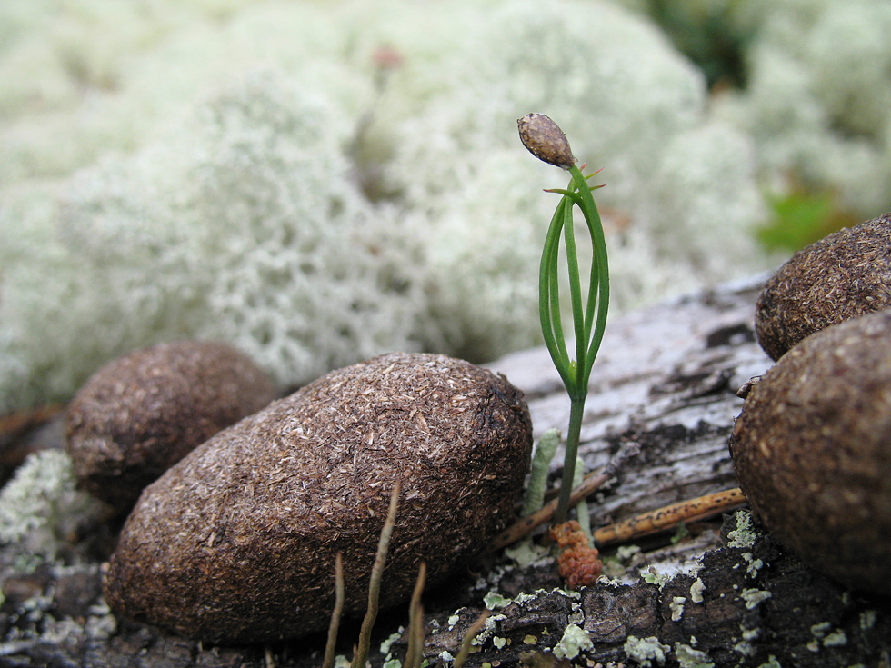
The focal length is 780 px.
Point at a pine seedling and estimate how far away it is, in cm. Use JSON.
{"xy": [550, 281], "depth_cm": 4.9}
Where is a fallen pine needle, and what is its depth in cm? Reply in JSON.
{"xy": [670, 516], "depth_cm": 5.3}
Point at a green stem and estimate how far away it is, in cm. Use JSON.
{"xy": [570, 459], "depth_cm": 5.1}
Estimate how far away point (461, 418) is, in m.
0.049
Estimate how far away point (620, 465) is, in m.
0.058
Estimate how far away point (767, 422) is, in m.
0.041
